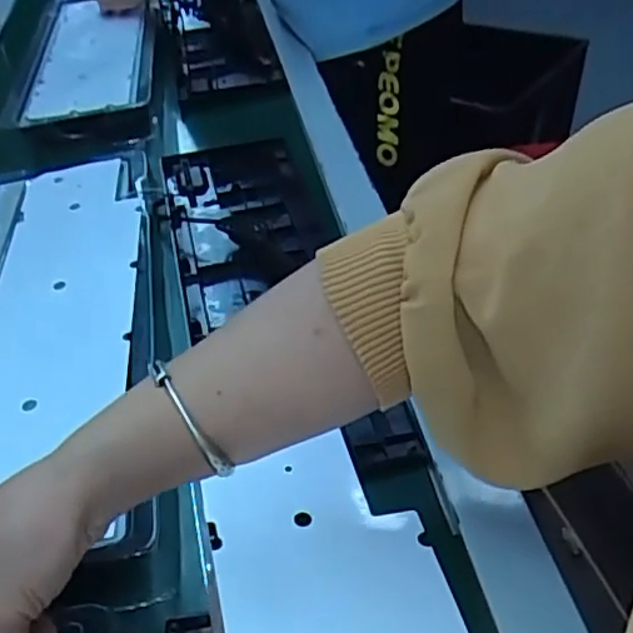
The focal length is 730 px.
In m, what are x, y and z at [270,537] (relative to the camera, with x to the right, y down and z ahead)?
(-0.025, 0.121, 0.391)

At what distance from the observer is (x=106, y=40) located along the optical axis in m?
0.981

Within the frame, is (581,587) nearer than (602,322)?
No

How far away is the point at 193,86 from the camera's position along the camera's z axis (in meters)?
0.894

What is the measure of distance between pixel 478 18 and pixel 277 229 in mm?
1241

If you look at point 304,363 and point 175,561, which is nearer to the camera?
point 304,363

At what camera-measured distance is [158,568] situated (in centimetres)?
38.1

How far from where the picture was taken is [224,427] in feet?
1.010

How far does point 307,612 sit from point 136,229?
0.353 meters

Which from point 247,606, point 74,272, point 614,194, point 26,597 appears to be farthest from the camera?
point 74,272

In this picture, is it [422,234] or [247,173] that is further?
[247,173]

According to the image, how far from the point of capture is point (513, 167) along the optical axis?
30.7cm

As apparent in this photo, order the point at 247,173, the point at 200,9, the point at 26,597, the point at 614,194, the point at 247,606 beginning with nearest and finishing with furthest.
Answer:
1. the point at 614,194
2. the point at 26,597
3. the point at 247,606
4. the point at 247,173
5. the point at 200,9

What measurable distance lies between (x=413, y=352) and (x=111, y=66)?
74.1 centimetres

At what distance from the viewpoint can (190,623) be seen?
36.0 cm

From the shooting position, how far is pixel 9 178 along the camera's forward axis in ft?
2.276

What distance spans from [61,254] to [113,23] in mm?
584

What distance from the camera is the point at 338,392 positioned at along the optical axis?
1.083 ft

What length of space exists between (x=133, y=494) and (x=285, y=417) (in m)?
0.076

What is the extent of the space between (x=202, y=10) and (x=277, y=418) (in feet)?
3.017

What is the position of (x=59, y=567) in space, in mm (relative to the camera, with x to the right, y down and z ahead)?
(-107, 104, 287)

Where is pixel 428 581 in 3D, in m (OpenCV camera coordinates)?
(0.058, 0.137, 0.374)

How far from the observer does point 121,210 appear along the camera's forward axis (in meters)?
0.626
